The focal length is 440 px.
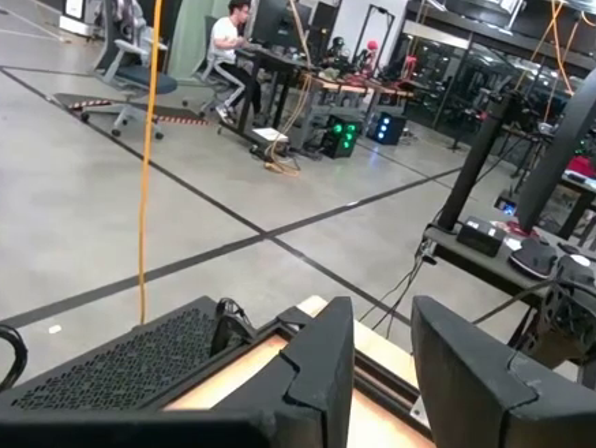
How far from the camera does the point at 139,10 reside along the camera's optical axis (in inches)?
145.70

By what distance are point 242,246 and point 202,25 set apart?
144.73 inches

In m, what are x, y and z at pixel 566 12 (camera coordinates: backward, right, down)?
(-4.567, 2.921, -2.296)

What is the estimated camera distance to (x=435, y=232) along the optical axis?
1.198 metres

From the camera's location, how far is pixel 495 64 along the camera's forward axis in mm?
4993

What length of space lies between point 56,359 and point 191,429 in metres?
1.962

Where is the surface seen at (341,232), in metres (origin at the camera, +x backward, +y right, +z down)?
(-3.539, 0.357, 0.073)

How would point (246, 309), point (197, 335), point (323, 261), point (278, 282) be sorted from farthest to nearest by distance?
1. point (323, 261)
2. point (278, 282)
3. point (246, 309)
4. point (197, 335)

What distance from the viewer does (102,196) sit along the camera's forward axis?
2.947 meters

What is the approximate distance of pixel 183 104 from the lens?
209.47 inches

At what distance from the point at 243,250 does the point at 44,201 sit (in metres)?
1.172

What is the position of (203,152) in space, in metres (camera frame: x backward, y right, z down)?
(-4.250, -0.870, -0.669)

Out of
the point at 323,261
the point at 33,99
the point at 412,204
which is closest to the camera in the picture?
the point at 323,261

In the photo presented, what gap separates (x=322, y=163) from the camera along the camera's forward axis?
504.2 centimetres

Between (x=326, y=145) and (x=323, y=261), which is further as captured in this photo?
(x=326, y=145)

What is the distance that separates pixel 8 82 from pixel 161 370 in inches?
170.89

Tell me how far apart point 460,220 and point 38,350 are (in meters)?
1.604

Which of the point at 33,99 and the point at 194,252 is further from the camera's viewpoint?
the point at 33,99

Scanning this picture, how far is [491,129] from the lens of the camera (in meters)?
1.105

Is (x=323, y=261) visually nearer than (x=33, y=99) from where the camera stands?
Yes

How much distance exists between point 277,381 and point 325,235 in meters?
3.371

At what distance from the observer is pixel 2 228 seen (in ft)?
7.699

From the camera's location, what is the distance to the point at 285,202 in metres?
3.749
